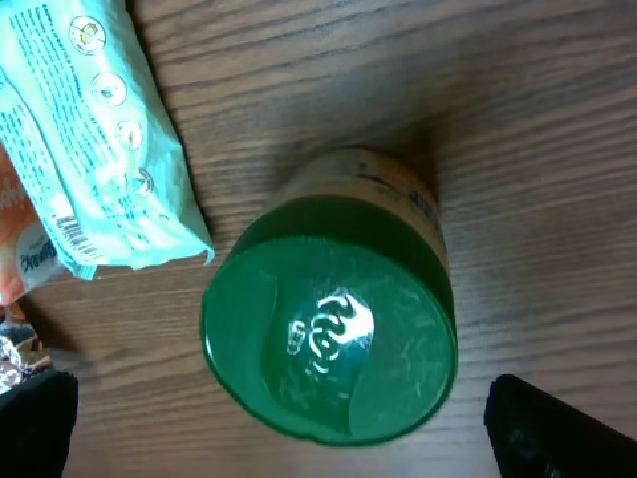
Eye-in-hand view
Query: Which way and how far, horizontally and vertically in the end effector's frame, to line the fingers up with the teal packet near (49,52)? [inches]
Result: 3.4 inches left; 2.7 inches up
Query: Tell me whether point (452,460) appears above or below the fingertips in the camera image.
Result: below
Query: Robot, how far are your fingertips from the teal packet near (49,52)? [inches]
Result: 5.7 inches
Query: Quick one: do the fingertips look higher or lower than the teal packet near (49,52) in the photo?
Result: lower
